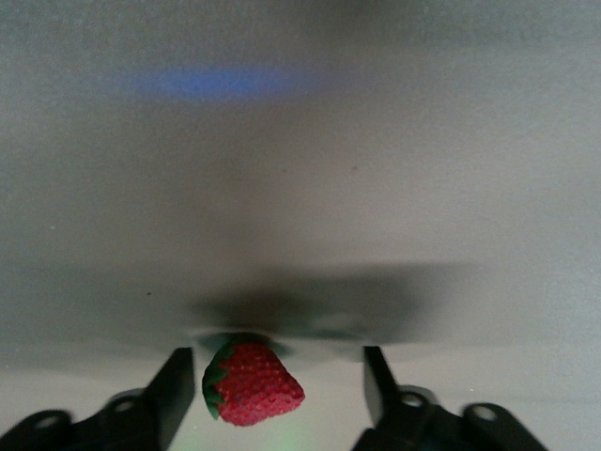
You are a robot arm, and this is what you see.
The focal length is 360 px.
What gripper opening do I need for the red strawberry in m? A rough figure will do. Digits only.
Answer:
0.03
